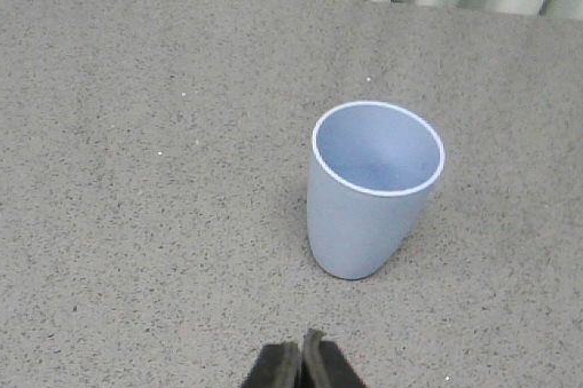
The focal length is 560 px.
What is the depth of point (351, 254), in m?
0.362
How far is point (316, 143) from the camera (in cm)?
32.9
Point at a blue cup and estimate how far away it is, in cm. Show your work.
Location: (378, 160)
Edge pixels: (367, 275), (382, 102)
Size in pixels = sqrt((382 - 367)^2 + (275 - 102)^2) = 174 px
Actual size ≈ 11.6 cm
Depth = focal length * actual size / size in pixels = 560 * 11.6 / 174 = 37.3 cm
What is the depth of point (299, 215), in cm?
42.6
